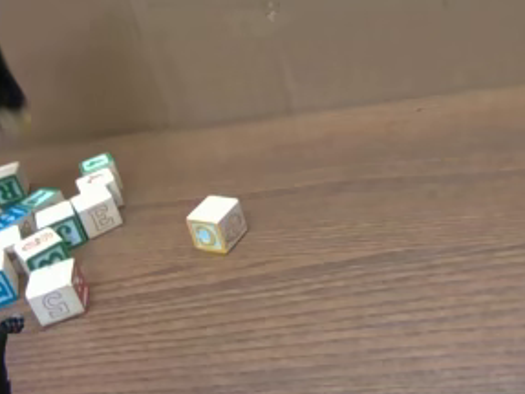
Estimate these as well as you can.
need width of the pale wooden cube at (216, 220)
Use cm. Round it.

5 cm

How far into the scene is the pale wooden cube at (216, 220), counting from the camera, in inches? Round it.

17 in

